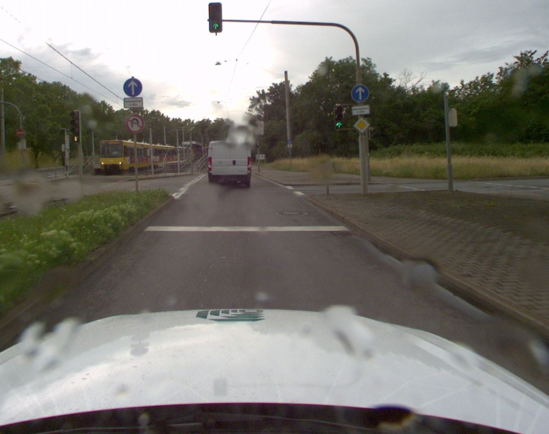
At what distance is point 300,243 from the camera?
7.10m

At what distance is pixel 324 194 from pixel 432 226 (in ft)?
19.8

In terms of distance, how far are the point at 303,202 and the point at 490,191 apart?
249 inches

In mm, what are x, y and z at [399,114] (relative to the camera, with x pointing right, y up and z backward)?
(13214, 10997, -45010)

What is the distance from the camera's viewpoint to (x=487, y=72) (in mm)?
60873

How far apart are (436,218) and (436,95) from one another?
131 ft

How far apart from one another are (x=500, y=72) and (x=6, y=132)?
51.6 meters

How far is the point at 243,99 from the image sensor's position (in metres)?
36.4

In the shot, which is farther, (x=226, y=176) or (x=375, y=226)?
(x=226, y=176)

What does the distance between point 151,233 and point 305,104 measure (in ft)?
142

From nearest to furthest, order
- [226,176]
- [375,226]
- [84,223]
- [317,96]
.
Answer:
[84,223]
[375,226]
[226,176]
[317,96]

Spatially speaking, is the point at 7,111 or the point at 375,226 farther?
the point at 7,111

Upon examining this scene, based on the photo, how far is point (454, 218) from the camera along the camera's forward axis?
9.09 metres

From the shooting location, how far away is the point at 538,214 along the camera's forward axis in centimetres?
954

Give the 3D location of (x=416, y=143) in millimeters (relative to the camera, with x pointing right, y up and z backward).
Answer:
(12722, 6760, -38699)

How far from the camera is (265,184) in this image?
19.8 m

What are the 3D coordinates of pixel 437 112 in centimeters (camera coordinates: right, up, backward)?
(1661, 1081, -4377)

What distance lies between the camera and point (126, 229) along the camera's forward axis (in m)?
7.29

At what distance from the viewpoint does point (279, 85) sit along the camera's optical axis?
64383mm

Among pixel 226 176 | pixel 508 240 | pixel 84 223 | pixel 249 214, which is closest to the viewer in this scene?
pixel 84 223

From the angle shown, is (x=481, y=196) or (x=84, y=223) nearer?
(x=84, y=223)

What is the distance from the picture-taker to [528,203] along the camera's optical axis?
11.3 m

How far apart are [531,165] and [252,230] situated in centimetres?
2113
